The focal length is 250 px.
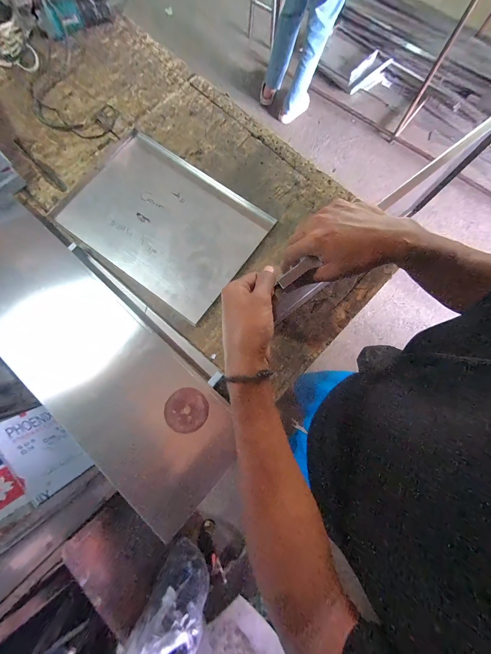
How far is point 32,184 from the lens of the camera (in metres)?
0.696

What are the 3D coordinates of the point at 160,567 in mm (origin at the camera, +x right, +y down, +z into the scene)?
(-270, 765, 800)

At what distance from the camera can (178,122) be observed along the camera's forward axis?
29.54 inches

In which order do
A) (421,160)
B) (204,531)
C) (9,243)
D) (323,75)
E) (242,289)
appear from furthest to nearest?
(323,75) > (421,160) > (204,531) > (9,243) > (242,289)

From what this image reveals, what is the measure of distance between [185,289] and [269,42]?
231.9 centimetres

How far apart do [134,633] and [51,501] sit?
60.2cm

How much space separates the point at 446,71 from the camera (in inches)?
65.52

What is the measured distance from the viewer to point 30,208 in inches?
26.16

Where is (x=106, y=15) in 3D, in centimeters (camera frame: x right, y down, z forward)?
(-44.2, -99.2, 80.0)

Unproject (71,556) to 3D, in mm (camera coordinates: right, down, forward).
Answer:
(-478, 630, 690)

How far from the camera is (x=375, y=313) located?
4.737ft

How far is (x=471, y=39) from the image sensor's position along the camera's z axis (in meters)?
1.671

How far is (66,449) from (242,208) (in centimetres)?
125.7

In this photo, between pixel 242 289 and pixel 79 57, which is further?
pixel 79 57

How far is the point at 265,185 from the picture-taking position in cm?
70.6

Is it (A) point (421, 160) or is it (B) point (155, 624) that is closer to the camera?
(B) point (155, 624)

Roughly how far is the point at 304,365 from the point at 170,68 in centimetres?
99.1

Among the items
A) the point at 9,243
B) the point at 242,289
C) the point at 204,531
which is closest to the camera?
the point at 242,289

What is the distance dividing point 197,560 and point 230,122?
1425mm

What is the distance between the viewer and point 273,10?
1670mm

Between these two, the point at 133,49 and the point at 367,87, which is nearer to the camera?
the point at 133,49

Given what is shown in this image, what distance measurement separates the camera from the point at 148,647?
2.008 feet

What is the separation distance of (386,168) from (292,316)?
5.525 feet
